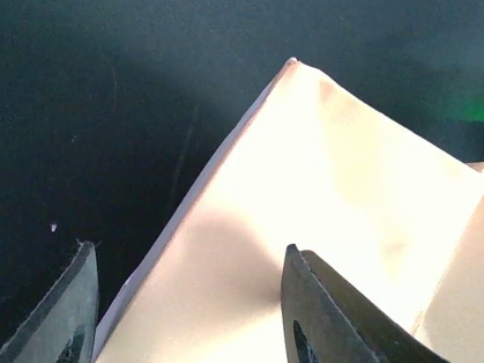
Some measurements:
<question>the move, not forward, that aims the claw at the paper bag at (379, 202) (millimeters)?</question>
<answer>49 millimetres right / 0 millimetres up</answer>
<question>remaining gripper advance to the paper bag (millimeters)?</question>
<answer>25 millimetres</answer>
